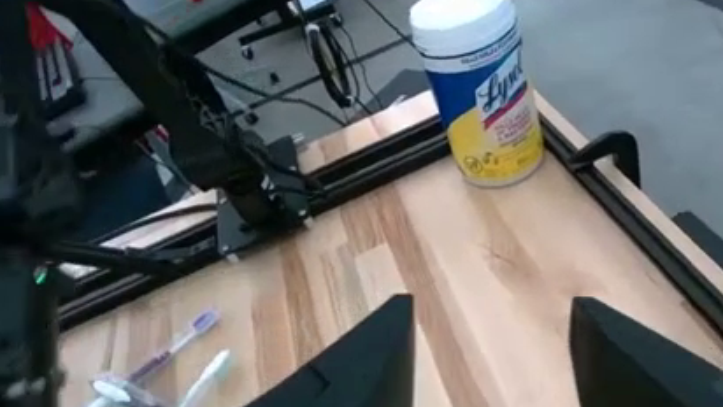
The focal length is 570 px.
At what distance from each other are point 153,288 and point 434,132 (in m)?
0.422

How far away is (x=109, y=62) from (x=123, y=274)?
1.082ft

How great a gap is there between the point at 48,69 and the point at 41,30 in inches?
12.46

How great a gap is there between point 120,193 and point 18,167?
135.3 cm

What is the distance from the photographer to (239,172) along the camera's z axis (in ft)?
2.301

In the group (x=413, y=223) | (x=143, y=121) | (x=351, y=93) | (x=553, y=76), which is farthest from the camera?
(x=553, y=76)

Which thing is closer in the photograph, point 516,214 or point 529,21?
point 516,214

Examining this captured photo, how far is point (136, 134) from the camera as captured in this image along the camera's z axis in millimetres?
1127

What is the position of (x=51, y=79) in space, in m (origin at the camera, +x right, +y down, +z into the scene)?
(-0.635, -0.255, 1.284)

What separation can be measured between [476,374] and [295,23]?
333.4 centimetres

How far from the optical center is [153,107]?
0.615 meters

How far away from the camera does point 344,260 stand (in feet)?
2.233

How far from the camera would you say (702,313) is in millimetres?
449

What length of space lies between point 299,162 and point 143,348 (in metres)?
0.328

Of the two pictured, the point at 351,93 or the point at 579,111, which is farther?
the point at 579,111

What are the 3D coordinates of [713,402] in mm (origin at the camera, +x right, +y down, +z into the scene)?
(40, 23, 60)

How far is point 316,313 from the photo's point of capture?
2.078 feet

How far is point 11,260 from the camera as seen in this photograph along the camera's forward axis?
1.178ft

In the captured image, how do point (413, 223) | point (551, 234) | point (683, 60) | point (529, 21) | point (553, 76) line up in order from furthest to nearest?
point (529, 21)
point (553, 76)
point (683, 60)
point (413, 223)
point (551, 234)

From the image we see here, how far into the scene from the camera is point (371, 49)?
318.1 centimetres

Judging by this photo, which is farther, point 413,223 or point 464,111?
point 413,223

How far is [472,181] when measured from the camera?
0.683m

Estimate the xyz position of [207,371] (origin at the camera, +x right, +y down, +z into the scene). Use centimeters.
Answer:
(-15.6, 17.4, 61.1)
